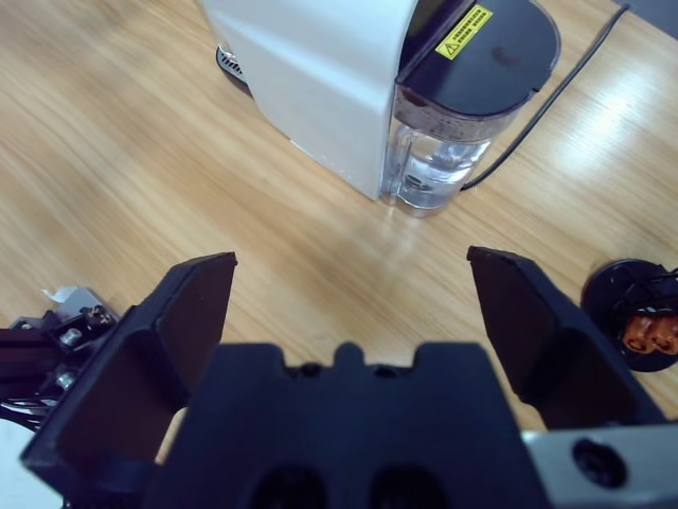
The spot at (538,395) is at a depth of 3.3 in.
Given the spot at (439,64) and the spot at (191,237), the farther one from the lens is the spot at (191,237).
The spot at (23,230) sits 14.2 in from the camera.
